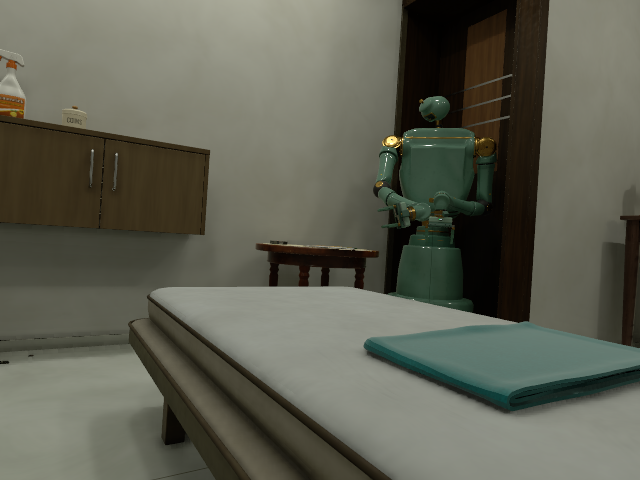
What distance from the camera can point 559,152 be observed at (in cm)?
209.9

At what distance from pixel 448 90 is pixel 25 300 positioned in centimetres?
265.1

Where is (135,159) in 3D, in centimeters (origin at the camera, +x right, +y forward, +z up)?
(-75.3, 176.6, 32.9)

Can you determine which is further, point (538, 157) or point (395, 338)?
point (538, 157)

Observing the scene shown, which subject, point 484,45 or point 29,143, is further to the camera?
point 484,45

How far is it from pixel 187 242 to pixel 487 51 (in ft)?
6.860

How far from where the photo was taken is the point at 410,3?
8.910 ft

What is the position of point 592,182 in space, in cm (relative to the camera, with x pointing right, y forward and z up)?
(142.8, 226.7, 30.1)

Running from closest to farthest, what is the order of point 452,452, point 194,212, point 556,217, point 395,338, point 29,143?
point 452,452
point 395,338
point 29,143
point 194,212
point 556,217

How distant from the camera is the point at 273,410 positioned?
52.6cm

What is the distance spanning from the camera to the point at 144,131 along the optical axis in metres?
2.000

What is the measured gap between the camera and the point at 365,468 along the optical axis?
36.6 centimetres

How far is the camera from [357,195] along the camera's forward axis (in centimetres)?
264.7

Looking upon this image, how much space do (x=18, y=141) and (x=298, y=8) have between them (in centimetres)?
158.0

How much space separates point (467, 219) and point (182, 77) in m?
1.813

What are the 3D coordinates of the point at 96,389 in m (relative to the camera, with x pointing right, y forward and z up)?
(-0.725, 1.403, -0.485)

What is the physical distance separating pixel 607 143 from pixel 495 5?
3.451 feet

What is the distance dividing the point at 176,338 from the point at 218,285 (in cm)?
128.0

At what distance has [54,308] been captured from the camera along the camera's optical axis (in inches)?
72.27

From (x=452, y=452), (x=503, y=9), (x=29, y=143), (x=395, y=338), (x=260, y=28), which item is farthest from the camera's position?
(x=503, y=9)

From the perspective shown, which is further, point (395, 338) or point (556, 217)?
point (556, 217)

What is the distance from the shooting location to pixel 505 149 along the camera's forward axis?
97.89 inches

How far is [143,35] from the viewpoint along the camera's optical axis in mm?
1985
